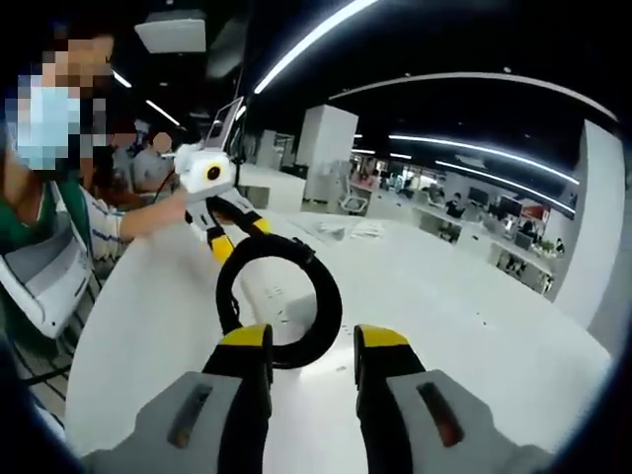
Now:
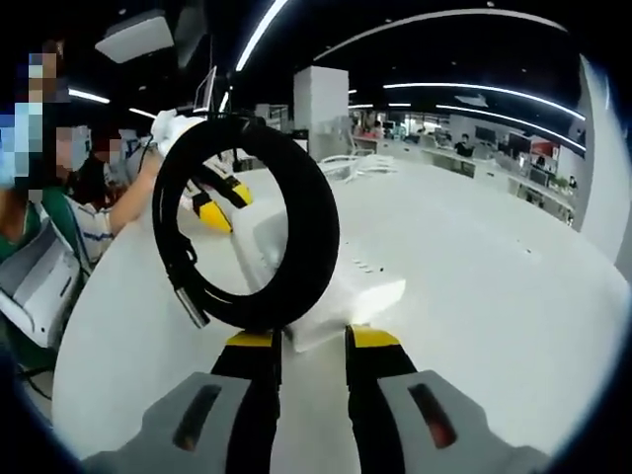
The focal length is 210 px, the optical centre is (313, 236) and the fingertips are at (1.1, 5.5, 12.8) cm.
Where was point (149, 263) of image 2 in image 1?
[159, 282]
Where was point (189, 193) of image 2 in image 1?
[204, 225]
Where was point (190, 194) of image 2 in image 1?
[205, 226]
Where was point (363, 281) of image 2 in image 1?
[347, 344]
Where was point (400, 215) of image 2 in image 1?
[381, 286]
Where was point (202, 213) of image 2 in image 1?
[215, 247]
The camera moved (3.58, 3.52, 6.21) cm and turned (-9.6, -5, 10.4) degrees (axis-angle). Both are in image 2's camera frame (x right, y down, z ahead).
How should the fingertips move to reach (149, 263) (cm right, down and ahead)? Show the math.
Match in image 1: (159, 282)
Lens distortion: too large to triangulate
Depth by eye ~ 20.9 cm
Right of the camera ~ -21.2 cm
Down from the camera ~ 3.5 cm
From the fingertips = (right, down, depth) - fingertips = (-21.2, 3.5, 20.9) - (1.1, 5.5, 12.8) = (-22.3, -2.0, 8.1) cm
Would the fingertips close on that exact spot? no
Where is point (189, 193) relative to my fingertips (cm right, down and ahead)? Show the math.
Match in image 1: (204, 225)
Lens distortion: too large to triangulate
Depth by eye ~ 24.6 cm
Right of the camera ~ -16.9 cm
Down from the camera ~ -5.9 cm
From the fingertips = (right, down, depth) - fingertips = (-16.9, -5.9, 24.6) - (1.1, 5.5, 12.8) = (-18.0, -11.4, 11.8) cm
Would the fingertips close on that exact spot? no
